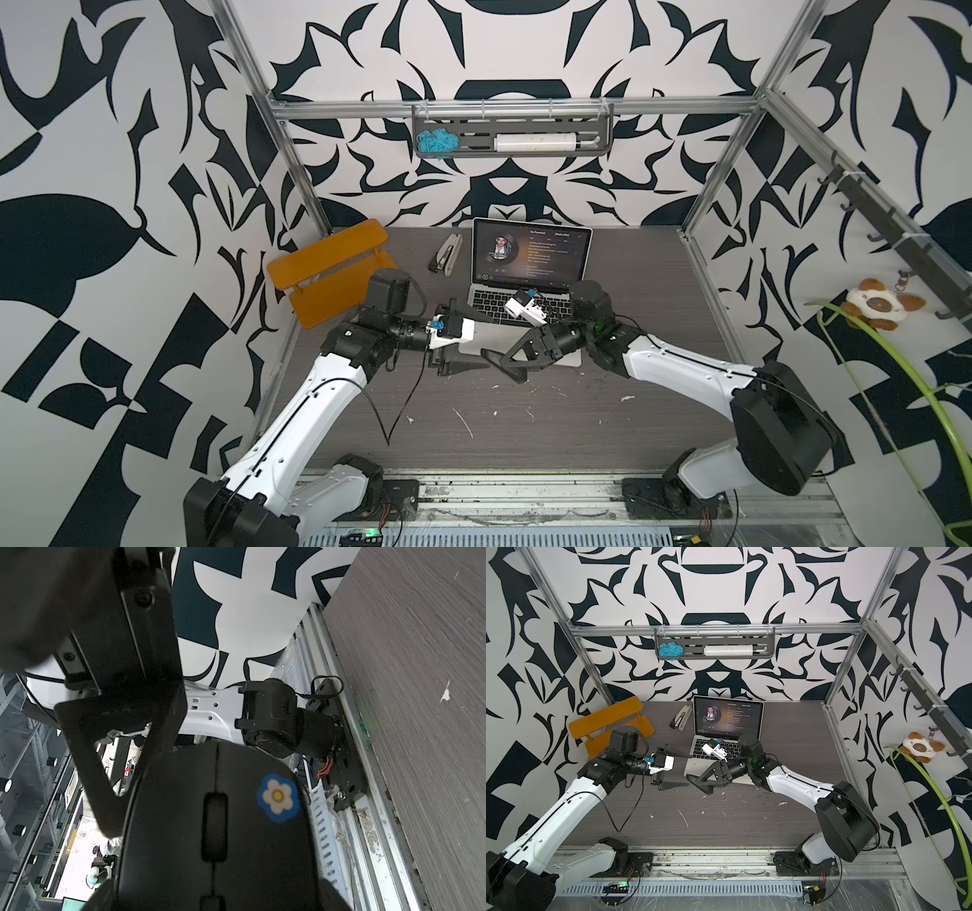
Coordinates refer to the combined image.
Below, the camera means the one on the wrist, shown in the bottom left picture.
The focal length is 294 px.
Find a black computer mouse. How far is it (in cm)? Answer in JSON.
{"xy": [215, 862], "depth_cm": 7.9}
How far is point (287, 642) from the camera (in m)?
0.677
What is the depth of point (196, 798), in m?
0.086
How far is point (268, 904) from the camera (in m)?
0.076
